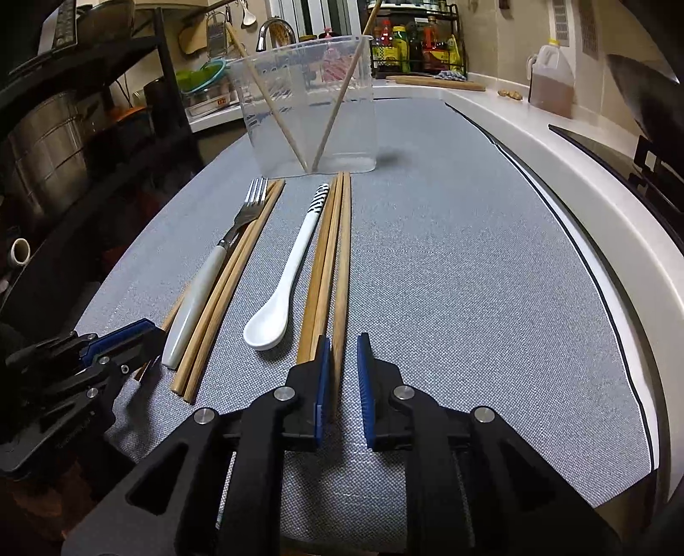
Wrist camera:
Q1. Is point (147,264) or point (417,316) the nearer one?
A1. point (417,316)

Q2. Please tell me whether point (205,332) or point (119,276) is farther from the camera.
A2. point (119,276)

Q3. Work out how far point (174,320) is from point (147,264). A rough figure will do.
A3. 11 cm

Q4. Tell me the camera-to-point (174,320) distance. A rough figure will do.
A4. 15 cm

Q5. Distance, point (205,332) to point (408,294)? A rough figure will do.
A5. 13 cm

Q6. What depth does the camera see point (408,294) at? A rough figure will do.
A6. 15 cm

